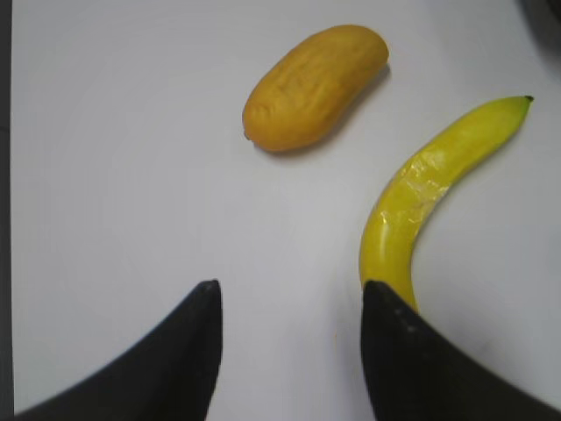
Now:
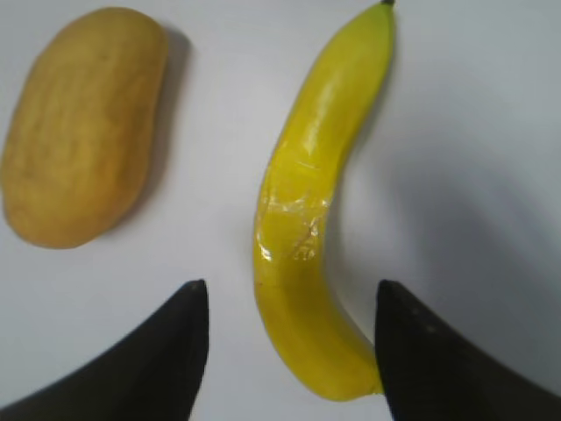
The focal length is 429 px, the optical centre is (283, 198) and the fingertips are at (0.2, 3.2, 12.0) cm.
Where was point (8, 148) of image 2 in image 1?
[275, 71]
